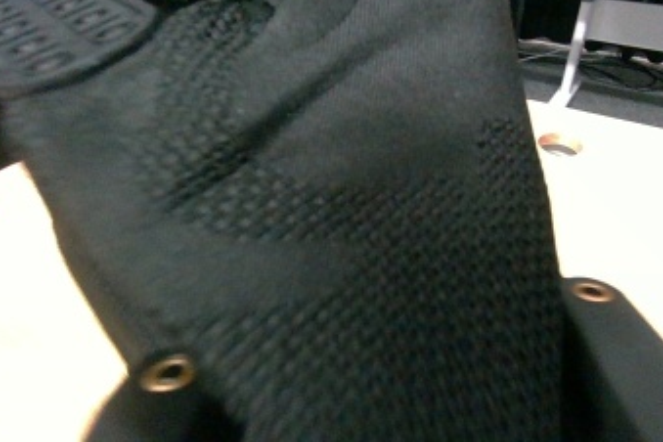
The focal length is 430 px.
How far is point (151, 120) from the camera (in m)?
0.075
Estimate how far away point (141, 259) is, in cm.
6.8
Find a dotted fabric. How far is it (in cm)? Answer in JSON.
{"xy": [351, 169], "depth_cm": 7.5}
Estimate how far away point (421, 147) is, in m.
0.078
